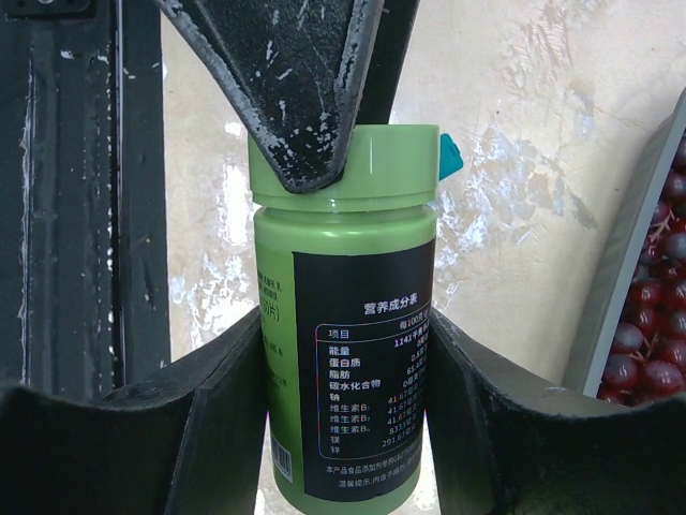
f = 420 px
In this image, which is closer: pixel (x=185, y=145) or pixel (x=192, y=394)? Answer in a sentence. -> In this photo, of pixel (x=185, y=145) and pixel (x=192, y=394), the one closer to the camera is pixel (x=192, y=394).
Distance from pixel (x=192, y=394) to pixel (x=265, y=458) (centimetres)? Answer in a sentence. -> Measured in 3D, the distance from pixel (x=265, y=458) to pixel (x=192, y=394) is 25.8 centimetres.
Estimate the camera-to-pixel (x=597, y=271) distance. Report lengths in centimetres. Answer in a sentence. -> The depth of pixel (x=597, y=271) is 32.0 centimetres.
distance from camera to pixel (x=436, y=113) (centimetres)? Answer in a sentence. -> Pixel (x=436, y=113) has a depth from the camera of 34.3 centimetres.
